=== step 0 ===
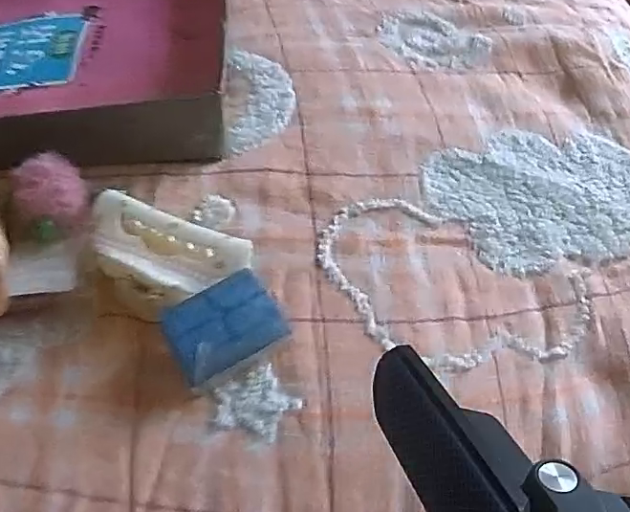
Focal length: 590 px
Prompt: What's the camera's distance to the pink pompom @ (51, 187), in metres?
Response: 0.25 m

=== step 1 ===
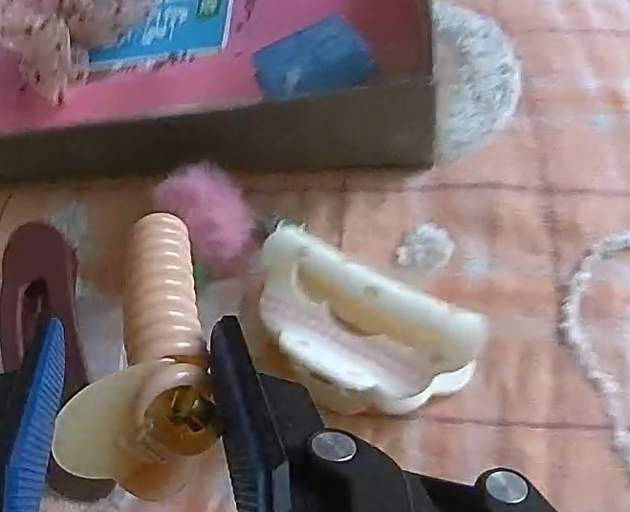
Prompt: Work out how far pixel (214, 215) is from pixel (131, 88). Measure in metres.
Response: 0.11 m

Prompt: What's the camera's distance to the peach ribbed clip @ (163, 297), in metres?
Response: 0.13 m

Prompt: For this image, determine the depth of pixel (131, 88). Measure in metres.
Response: 0.27 m

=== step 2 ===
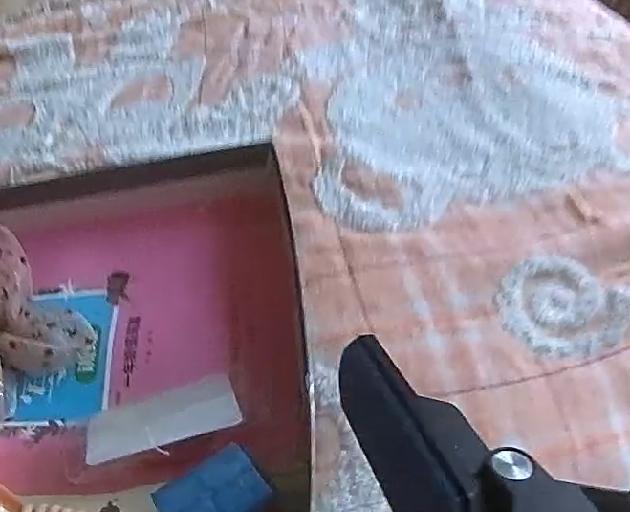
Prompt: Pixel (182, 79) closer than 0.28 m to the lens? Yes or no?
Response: no

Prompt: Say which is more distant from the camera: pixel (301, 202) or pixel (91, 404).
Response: pixel (301, 202)

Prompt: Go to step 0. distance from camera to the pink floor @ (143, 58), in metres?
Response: 0.34 m

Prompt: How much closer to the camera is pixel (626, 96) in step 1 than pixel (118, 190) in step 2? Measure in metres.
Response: 0.13 m

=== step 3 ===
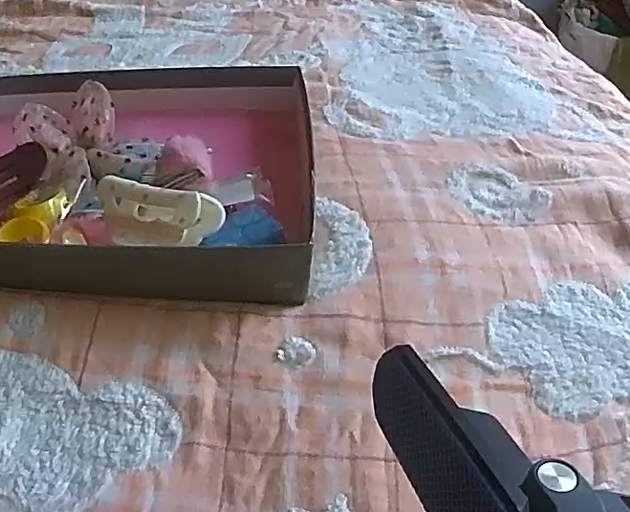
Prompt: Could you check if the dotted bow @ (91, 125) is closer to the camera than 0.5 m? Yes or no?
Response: yes

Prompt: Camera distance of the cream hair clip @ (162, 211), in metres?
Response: 0.31 m

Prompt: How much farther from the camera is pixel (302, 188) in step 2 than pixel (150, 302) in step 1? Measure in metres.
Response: 0.23 m

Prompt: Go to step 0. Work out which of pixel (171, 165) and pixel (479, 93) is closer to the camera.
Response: pixel (171, 165)

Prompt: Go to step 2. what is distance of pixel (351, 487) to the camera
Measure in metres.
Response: 0.24 m

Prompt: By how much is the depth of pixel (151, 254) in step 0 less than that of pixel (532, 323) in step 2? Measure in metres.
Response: 0.04 m

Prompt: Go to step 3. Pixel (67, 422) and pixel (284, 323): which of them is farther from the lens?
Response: pixel (284, 323)

